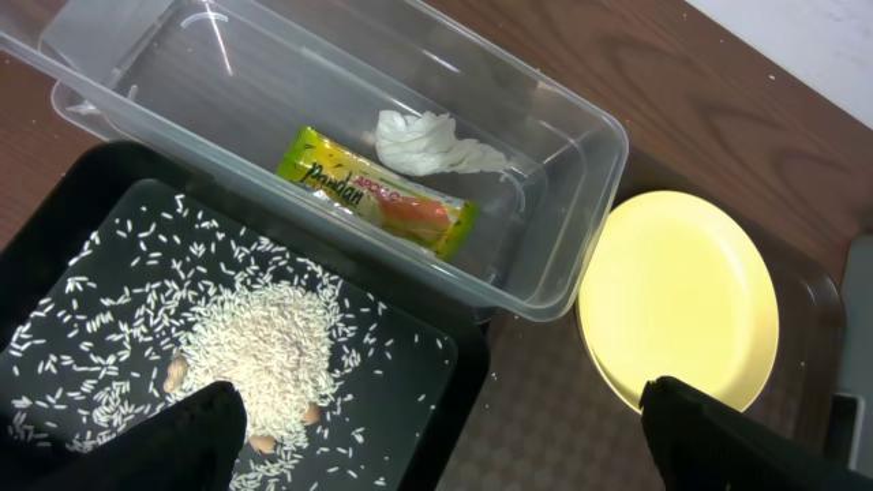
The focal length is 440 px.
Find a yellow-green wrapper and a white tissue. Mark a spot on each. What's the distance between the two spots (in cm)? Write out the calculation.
Yellow-green wrapper: pixel (428, 217), depth ~ 31.0 cm
White tissue: pixel (419, 149), depth ~ 30.3 cm
Difference in the image plane ~ 4.7 cm
Depth difference = 31.0 - 30.3 = 0.7 cm
Straight-line distance = sqrt(difference in the image plane**2 + depth difference**2) = sqrt(4.7**2 + 0.7**2) = 4.8 cm
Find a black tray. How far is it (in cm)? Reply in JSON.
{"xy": [123, 183], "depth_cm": 28.1}
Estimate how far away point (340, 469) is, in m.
0.28
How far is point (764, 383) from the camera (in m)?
0.35
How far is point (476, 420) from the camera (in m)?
0.31
